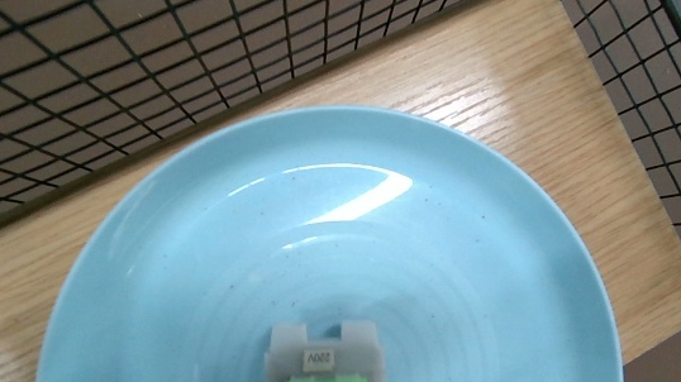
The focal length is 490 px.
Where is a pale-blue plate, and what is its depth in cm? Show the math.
Position in the image: (332, 239)
Opposite edges: (61, 292), (610, 307)
Size in pixels = sqrt((610 - 61)^2 + (307 - 292)^2) = 549 px
Physical size: about 17.4 cm
Distance from the camera = focal length * physical size / size in pixels = 490 * 17.4 / 549 = 15.5 cm
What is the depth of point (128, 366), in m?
0.160
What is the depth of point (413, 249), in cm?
17.5
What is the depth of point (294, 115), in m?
0.158
